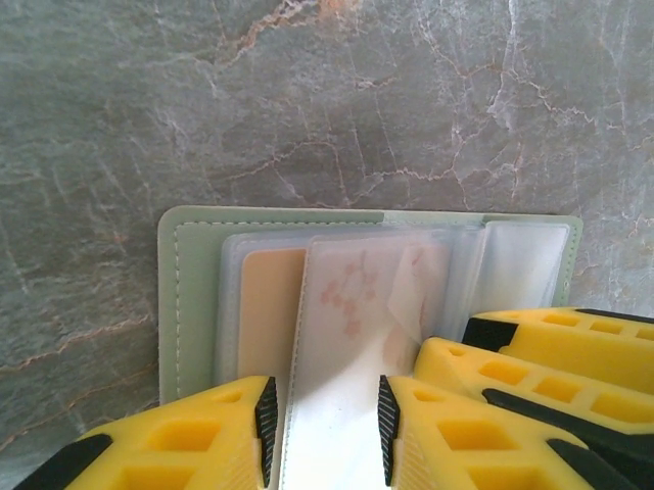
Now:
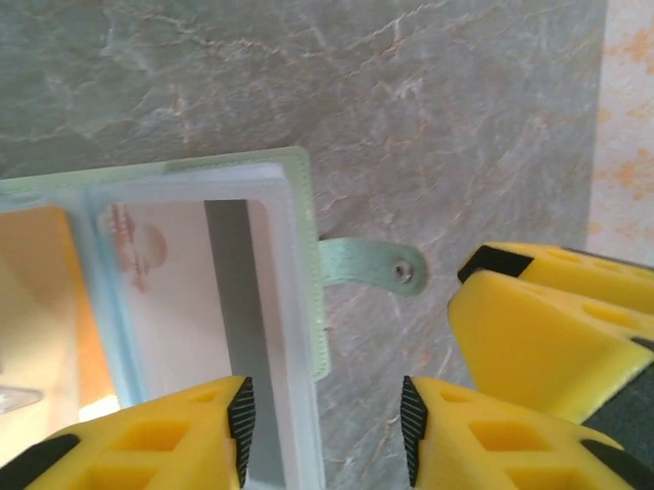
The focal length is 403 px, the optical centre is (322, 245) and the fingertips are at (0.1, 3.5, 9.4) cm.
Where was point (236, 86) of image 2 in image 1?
[557, 149]
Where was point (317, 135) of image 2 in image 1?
[594, 203]
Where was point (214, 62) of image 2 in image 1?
[550, 126]
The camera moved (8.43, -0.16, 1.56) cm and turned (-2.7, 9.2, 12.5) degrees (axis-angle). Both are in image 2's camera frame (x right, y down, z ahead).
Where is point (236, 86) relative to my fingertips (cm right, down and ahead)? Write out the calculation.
Match in image 1: (557, 149)
Lens distortion: small
Corrected for the turn = (557, 149) rotated by (2.7, -9.2, -12.5) degrees = (454, 97)
Disparity in x = 454 - 236 = 218 px
Pixels from centre = 454 - 322 = 132 px
Depth = (focal length * move right - pixels from centre * move ahead) / disparity = (403 * 8.43 - 132 * 1.56) / 218 = (3397.29 - 205.92) / 218 = 3191.37 / 218 = 14.6 cm
Right of the camera = (x - centre x) * depth / focal length = (236 - 322) * 14.6 / 403 = -3.1 cm
Down from the camera = (y - centre y) * depth / focal length = (86 - 245) * 14.6 / 403 = -5.8 cm
Offset = (right, down, depth) - fingertips = (-3.1, -5.8, 14.6) - (0.1, 3.5, 9.4) = (-3.2, -9.3, 5.2) cm
If I closed now, would that point be between the fingertips? no
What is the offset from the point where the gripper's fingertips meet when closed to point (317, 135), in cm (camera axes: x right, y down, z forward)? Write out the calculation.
Match in image 1: (594, 203)
Lens distortion: small
Corrected for the turn = (594, 203) rotated by (2.7, -9.2, -12.5) degrees = (495, 141)
Disparity in x = 495 - 317 = 178 px
Pixels from centre = 495 - 322 = 173 px
Depth = (focal length * move right - pixels from centre * move ahead) / disparity = (403 * 8.43 - 173 * 1.56) / 178 = (3397.29 - 269.88) / 178 = 3127.41 / 178 = 17.6 cm
Right of the camera = (x - centre x) * depth / focal length = (317 - 322) * 17.6 / 403 = -0.2 cm
Down from the camera = (y - centre y) * depth / focal length = (135 - 245) * 17.6 / 403 = -4.8 cm
Offset = (right, down, depth) - fingertips = (-0.2, -4.8, 17.6) - (0.1, 3.5, 9.4) = (-0.3, -8.3, 8.2) cm
If I closed now, would that point be between the fingertips? no
